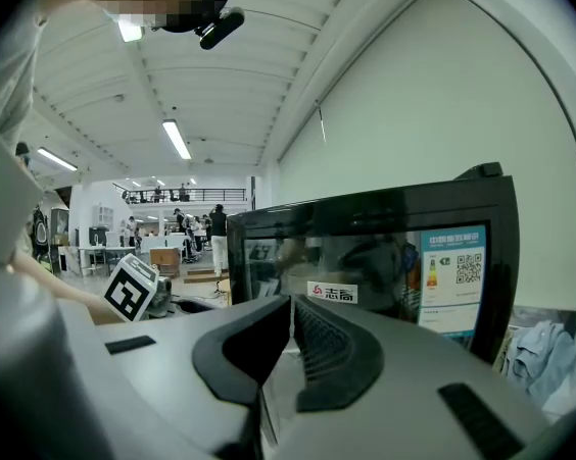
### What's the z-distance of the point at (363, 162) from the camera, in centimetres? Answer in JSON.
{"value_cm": 107.8}

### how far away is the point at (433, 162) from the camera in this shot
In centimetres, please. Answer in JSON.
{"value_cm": 59.0}

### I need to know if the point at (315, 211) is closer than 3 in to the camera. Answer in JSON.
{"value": false}

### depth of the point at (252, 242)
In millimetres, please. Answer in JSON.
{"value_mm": 235}

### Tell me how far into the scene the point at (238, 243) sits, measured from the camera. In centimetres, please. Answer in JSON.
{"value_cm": 25.2}

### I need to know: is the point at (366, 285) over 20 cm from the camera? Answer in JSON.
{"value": false}

